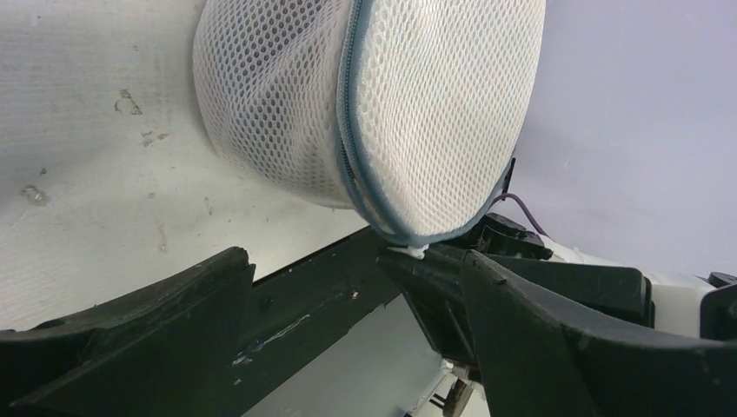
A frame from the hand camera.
The estimated depth of the bag at x=364, y=93 from the camera is 14 centimetres.
